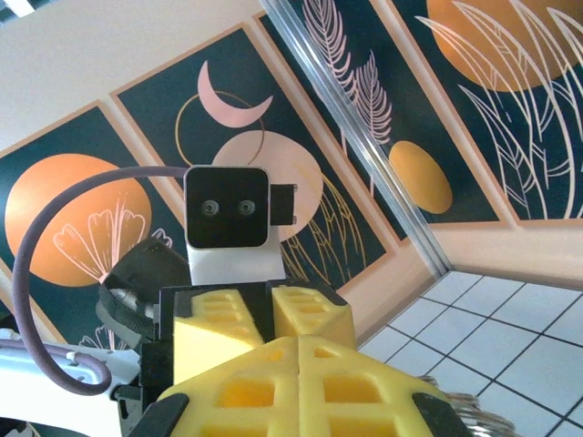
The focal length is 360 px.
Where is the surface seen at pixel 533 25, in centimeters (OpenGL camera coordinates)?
(27.3, 22.1, -40.2)

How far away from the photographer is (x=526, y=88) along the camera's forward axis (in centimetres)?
45.1

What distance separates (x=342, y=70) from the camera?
2.494 ft

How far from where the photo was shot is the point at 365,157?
0.828 meters

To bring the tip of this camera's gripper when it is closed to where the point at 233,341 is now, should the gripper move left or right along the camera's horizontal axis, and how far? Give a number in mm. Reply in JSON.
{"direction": "left", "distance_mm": 19}

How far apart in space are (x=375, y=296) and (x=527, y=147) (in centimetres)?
46.4

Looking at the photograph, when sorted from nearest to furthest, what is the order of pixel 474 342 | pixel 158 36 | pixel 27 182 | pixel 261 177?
1. pixel 261 177
2. pixel 474 342
3. pixel 27 182
4. pixel 158 36

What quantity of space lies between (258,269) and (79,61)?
735mm

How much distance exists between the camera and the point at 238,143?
0.782m

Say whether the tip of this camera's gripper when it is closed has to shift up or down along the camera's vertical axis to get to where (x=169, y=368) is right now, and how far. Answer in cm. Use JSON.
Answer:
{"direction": "down", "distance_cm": 3.3}

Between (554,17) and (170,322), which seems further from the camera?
(554,17)

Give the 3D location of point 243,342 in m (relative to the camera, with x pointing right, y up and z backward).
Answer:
(-0.013, -0.034, -0.102)

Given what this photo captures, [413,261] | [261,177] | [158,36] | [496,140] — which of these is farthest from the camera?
[413,261]

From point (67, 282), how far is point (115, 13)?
0.548 m

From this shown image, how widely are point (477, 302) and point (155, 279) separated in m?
0.611

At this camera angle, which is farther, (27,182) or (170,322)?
(27,182)

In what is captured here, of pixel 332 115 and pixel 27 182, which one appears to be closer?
pixel 27 182

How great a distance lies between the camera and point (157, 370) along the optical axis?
164 mm

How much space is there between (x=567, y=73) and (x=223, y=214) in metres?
0.439

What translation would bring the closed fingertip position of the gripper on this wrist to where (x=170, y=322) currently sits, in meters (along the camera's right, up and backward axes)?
(-0.058, -0.012, -0.073)

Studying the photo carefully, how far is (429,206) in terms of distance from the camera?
0.791m

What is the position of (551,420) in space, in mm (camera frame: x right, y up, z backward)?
(289, -220, -396)

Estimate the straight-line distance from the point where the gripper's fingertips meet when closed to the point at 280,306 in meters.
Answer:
0.050

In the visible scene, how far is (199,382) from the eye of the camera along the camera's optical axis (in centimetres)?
6.8

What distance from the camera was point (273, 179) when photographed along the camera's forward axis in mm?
798

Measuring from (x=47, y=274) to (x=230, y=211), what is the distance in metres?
0.679

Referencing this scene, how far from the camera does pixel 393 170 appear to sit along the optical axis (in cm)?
82.4
